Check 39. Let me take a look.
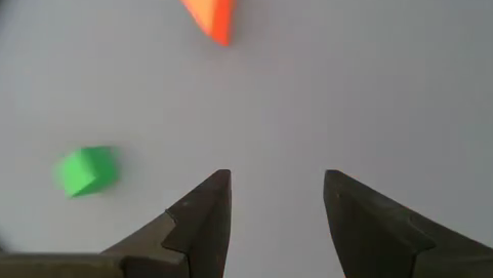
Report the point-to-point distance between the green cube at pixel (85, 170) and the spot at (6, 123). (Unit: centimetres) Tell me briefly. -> Around 13.4 centimeters, point to point.
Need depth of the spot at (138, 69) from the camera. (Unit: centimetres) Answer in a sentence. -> The depth is 28.0 centimeters.
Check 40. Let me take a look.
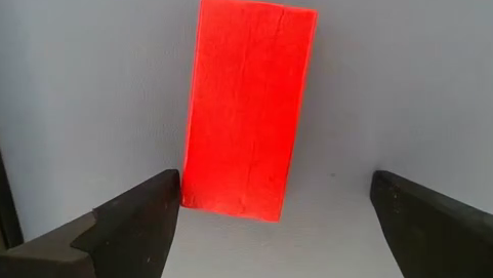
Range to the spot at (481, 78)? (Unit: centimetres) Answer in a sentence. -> The camera is 9.5 centimeters from the spot at (481, 78).
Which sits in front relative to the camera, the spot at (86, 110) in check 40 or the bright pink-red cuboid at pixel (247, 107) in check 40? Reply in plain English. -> Should be the bright pink-red cuboid at pixel (247, 107) in check 40.
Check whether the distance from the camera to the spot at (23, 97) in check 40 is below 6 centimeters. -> No
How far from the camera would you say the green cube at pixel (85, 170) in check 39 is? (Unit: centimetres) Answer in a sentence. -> It's about 26.0 centimeters away.
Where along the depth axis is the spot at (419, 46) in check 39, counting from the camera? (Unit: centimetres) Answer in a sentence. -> The spot at (419, 46) in check 39 sits about 21.7 centimeters away.
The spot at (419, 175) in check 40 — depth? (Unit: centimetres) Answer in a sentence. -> It's 10.4 centimeters away.
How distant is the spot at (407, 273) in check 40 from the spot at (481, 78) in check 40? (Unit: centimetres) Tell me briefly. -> ~6.0 centimeters
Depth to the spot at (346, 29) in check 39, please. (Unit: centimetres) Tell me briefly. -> About 23.0 centimeters.
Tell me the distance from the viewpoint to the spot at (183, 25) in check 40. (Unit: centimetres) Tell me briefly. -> 9.8 centimeters, roughly.
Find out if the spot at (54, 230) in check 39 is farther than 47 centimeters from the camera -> No
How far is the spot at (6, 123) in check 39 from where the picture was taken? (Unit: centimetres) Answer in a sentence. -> That's 32.5 centimeters.
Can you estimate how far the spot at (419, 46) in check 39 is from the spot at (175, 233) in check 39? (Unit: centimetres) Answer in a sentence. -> I get 21.4 centimeters.
